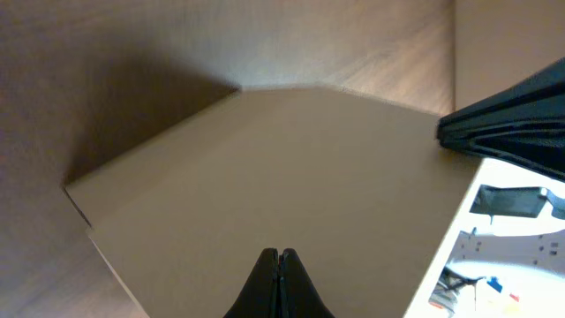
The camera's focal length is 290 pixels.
1. Compute the norm of the vector from the surface at (164,221) to the surface at (180,26). (in centimetres)
distance from the surface at (164,221) to the surface at (180,26) is roughly 18.9 centimetres
2. What's the depth of the surface at (527,29) in this frame, in centimetres?
The distance from the camera to the surface at (527,29) is 70.1 centimetres.
3. Would you say the surface at (93,87) lies more than 30 centimetres from where the camera is? (Y/N)
N
4. Along the viewing direction, how far away is the surface at (165,88), in centimetres?
The surface at (165,88) sits 25.3 centimetres from the camera.
5. In this photo, does the surface at (437,60) lie less than 100 centimetres from the point the shot was taken from? (Y/N)
Y
6. What depth would a depth sensor at the camera report for the surface at (164,221), in centimetres?
Relative to the camera, the surface at (164,221) sits at a depth of 14.6 centimetres.
7. Answer this for the image: the surface at (180,26) closer to the camera than the surface at (147,223)? (Y/N)
N
